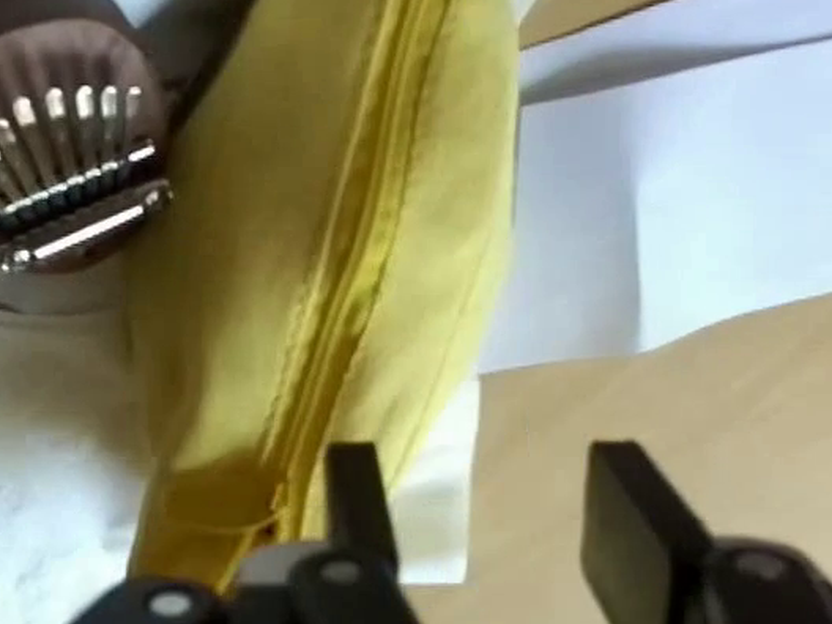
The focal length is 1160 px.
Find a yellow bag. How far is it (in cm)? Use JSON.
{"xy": [325, 197], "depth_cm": 23.6}
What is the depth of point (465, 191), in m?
0.24
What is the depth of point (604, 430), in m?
0.36
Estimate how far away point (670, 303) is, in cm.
34.1
